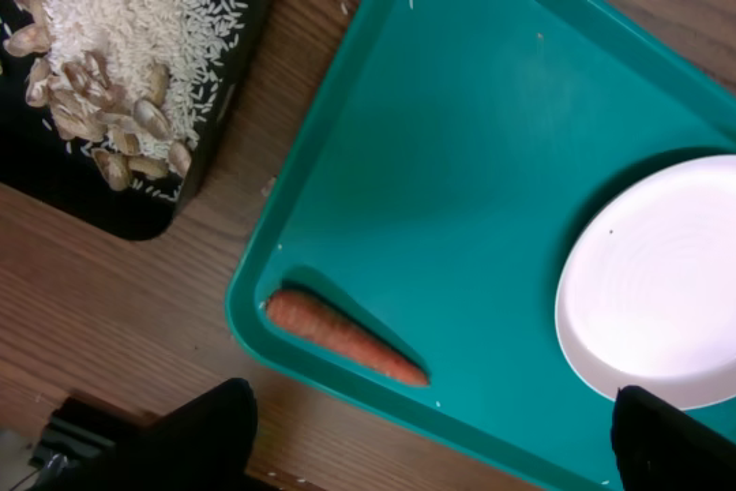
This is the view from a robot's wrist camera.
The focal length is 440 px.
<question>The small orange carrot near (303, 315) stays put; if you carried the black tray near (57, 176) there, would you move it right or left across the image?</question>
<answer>right</answer>
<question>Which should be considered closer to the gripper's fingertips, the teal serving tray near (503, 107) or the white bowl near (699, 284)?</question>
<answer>teal serving tray</answer>
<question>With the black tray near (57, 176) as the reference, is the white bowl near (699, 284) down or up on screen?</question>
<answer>down</answer>
